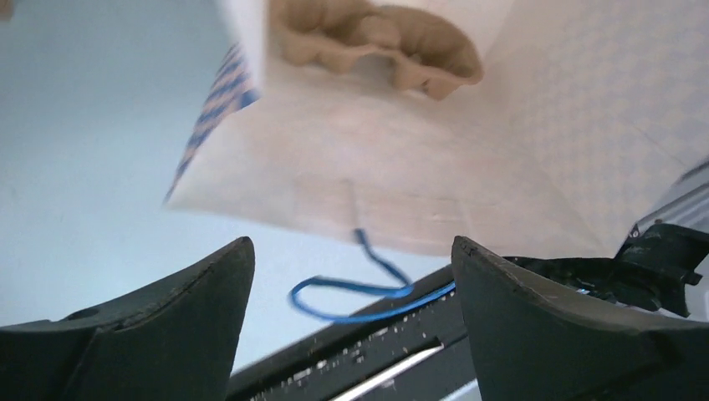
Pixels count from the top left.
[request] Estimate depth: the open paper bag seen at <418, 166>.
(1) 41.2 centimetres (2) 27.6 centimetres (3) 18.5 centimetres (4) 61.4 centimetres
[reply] (2)
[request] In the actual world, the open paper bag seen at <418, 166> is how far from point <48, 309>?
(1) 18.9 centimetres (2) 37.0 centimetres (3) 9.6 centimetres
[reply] (2)
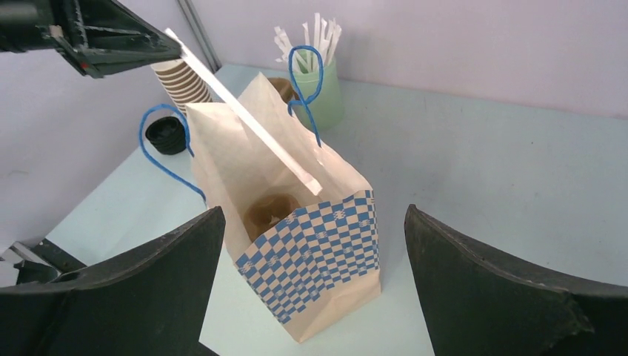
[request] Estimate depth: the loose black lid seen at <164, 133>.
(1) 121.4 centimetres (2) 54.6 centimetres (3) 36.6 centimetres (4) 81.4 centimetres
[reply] (4)
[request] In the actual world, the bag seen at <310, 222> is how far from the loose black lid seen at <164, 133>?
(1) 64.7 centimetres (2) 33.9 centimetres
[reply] (1)
